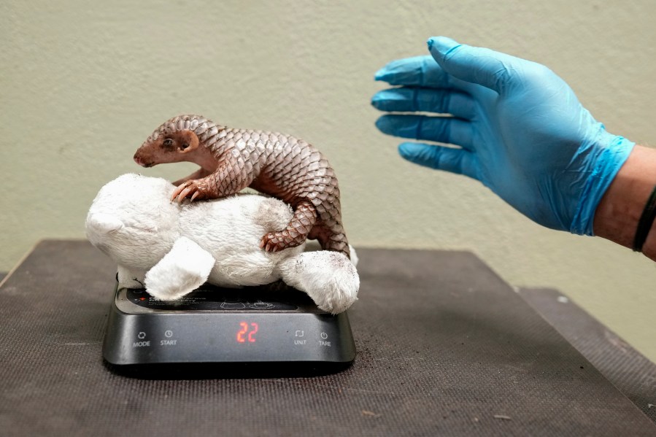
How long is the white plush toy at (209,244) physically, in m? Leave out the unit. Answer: 0.166
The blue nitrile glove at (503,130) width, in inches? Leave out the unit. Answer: 3.5
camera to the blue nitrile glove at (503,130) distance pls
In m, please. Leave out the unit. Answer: 0.638
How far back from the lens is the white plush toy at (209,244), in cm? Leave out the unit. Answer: 54.0
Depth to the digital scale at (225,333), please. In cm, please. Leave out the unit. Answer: 52.2
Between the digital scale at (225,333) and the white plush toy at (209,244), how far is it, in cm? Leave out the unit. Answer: 5.5
